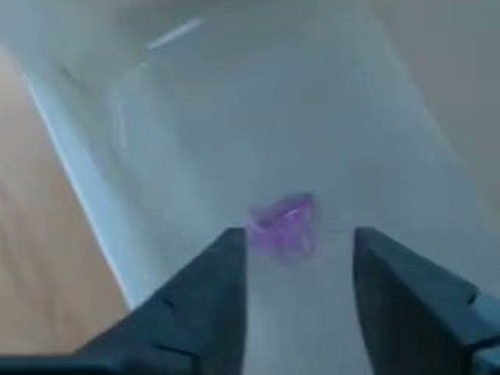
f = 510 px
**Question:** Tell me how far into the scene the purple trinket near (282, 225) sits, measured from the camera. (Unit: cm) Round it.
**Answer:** It's 20 cm away.

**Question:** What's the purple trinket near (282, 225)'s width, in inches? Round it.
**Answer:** My estimate is 1 in.

